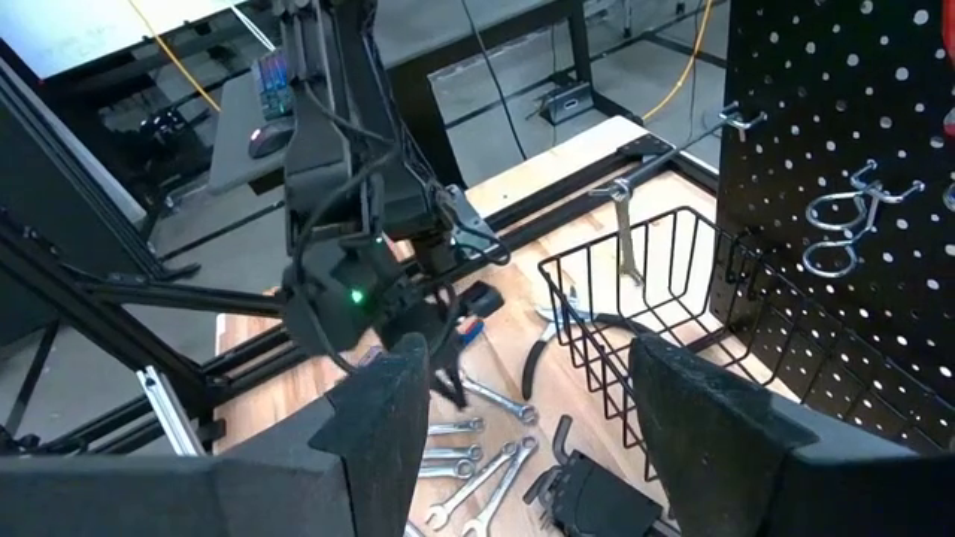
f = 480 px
Which way and how far, horizontally and vertically, to line the fingers up with the peg board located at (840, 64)?
[a] 0.177 metres to the left, 0.069 metres up [b] 0.177 metres to the left, 0.069 metres down [c] 0.177 metres to the right, 0.069 metres down [d] 0.177 metres to the right, 0.069 metres up
[d]
After a 0.3 metres push forward along its pointing axis, is the end effector still shy of the peg board?
[a] Yes [b] No
[b]
Sideways move to line up with the silver wrench located at (439, 512), please.
[a] 0.056 metres to the left [b] 0.056 metres to the right
[a]
Figure out if the end effector must move up or down in its own image frame to point at the silver wrench located at (439, 512).
[a] up [b] down
[b]
How far does the hand have to reach forward to get level with the silver wrench located at (439, 512)?
[a] 0.092 metres [b] 0.253 metres [c] 0.153 metres [d] 0.420 metres
[b]
